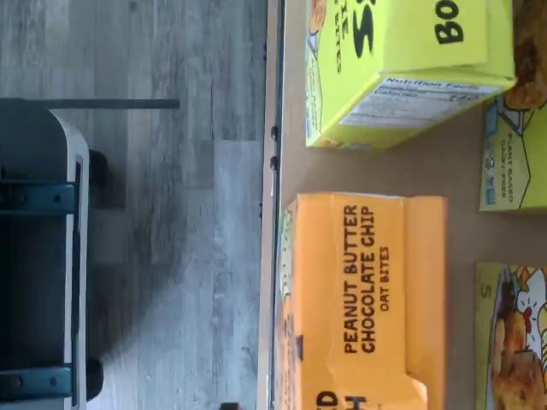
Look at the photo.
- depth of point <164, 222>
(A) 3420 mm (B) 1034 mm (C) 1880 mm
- B
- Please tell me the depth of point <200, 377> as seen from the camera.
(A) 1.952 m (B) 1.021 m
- B
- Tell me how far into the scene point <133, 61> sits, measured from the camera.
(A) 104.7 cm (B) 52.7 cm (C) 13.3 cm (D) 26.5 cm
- A
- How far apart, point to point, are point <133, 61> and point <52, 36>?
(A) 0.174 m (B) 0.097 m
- A
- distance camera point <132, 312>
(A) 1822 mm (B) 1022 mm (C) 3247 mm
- B
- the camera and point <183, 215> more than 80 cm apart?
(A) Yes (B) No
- A
